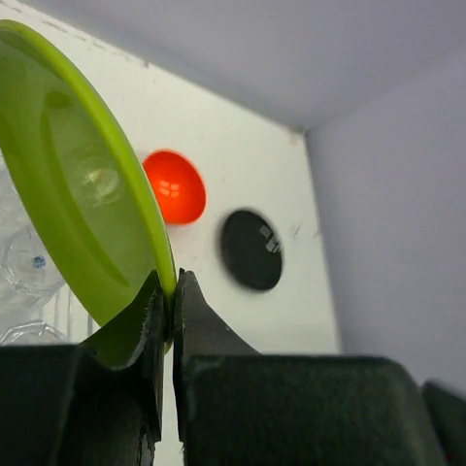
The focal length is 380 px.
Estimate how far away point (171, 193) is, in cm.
56.7
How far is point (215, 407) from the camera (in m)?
0.03
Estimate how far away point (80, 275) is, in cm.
21.7
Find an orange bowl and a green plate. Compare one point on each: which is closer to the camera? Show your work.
Orange bowl: at (174, 179), depth ≈ 56.4 cm
Green plate: at (77, 174), depth ≈ 18.3 cm
Compare the depths: 18.3 < 56.4
Closer to the camera: green plate
